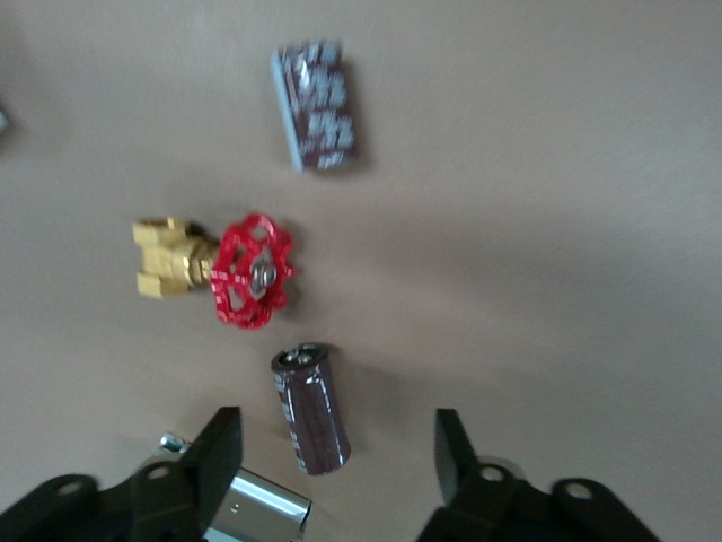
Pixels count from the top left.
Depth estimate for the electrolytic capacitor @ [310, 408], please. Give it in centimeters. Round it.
22 centimeters
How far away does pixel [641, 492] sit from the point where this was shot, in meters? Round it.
0.24 meters
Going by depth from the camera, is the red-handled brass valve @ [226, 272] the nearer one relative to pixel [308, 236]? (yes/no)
yes
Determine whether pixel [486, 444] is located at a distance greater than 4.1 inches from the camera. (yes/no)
yes
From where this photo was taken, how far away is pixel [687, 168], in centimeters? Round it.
19 centimeters
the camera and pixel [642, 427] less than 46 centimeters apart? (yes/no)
yes
